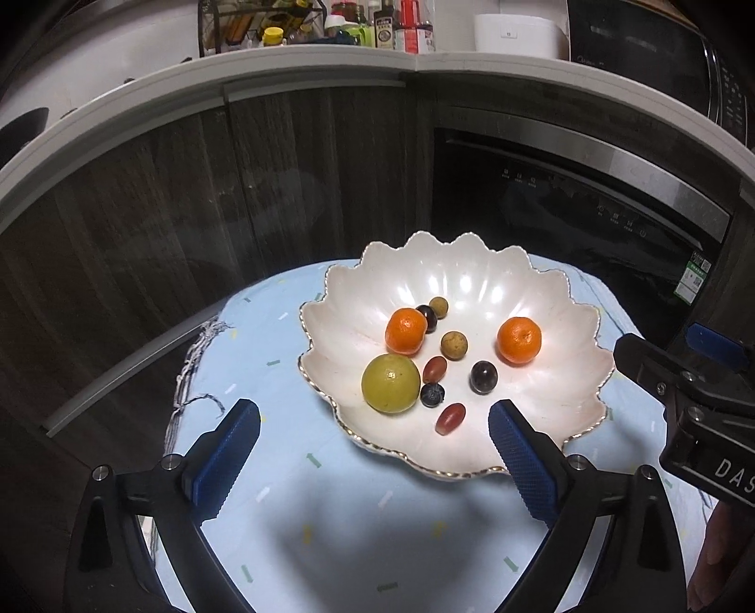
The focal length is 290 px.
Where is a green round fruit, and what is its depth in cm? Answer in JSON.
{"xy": [391, 384], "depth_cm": 21.5}
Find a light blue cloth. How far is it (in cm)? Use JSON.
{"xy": [323, 524], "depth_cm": 17.4}
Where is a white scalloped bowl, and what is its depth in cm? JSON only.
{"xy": [486, 286], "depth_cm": 32.5}
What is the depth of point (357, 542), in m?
0.16
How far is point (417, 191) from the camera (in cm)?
62.9
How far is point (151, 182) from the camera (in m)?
0.27
